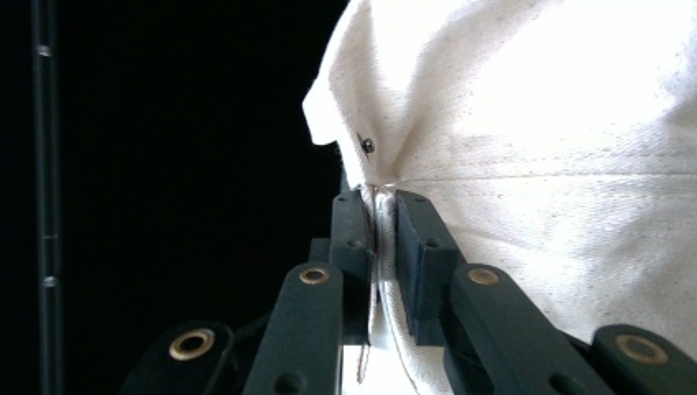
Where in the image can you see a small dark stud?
(367, 145)

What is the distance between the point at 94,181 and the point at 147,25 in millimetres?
411

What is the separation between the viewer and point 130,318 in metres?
0.945

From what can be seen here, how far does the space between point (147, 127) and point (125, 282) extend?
40.7 cm

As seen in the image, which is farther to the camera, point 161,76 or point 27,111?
point 161,76

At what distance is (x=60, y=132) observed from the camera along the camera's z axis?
2.677 ft

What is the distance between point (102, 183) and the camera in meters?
0.876

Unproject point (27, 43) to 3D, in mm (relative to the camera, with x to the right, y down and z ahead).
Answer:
(-693, -331, 768)

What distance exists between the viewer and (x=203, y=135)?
948 mm

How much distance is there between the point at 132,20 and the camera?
0.876m

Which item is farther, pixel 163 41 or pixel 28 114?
pixel 163 41

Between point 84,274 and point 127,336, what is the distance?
205 millimetres

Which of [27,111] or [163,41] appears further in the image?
[163,41]

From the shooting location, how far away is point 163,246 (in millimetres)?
964

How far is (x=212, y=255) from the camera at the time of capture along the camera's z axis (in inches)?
39.07

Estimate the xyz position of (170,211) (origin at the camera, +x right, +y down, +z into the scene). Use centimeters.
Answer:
(-47.8, 3.9, 95.7)

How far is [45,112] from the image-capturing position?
80.0cm

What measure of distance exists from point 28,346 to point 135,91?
65.4cm
